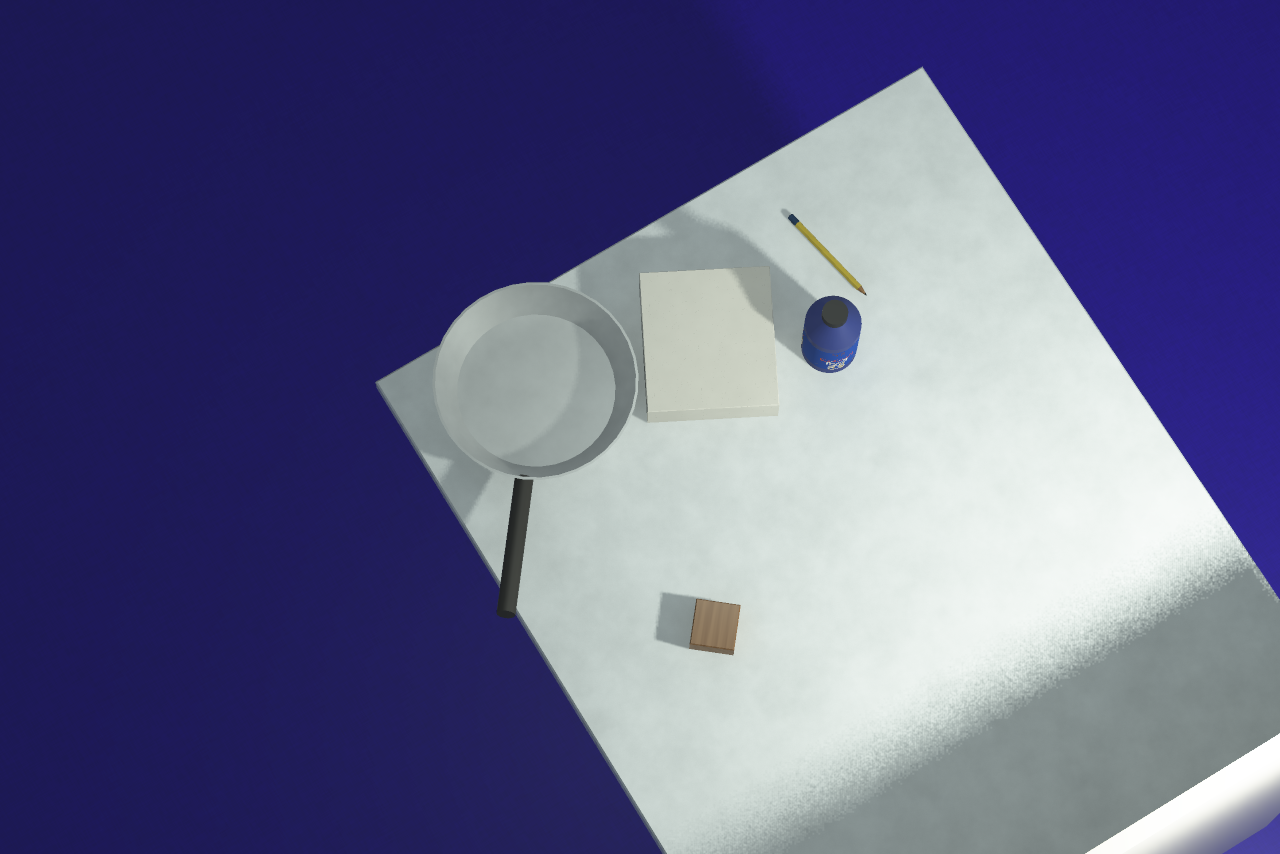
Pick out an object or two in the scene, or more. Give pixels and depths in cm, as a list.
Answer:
- pan (533,393): 435.4 cm
- box (708,344): 432.6 cm

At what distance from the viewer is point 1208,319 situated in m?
5.151

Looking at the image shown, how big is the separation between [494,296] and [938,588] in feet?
2.035

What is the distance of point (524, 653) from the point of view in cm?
502.0

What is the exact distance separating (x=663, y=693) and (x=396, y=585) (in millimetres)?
865

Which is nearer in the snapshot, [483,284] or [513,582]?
[513,582]

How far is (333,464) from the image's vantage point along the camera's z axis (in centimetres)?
509.0

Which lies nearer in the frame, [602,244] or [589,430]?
[589,430]

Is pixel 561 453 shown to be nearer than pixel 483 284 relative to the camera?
Yes

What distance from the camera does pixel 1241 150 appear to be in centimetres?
521.8

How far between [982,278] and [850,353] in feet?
0.661

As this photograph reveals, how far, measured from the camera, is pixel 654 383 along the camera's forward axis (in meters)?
4.313

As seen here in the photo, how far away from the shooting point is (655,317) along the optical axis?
170.65 inches

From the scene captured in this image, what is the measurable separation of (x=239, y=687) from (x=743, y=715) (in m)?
0.999

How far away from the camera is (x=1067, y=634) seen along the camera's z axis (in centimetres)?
428.3

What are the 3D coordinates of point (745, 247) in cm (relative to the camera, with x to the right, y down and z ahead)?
(12.5, -21.3, 440.8)

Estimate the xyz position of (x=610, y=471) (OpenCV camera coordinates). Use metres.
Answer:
(-0.034, 0.052, 4.333)

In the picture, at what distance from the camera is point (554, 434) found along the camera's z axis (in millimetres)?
4341
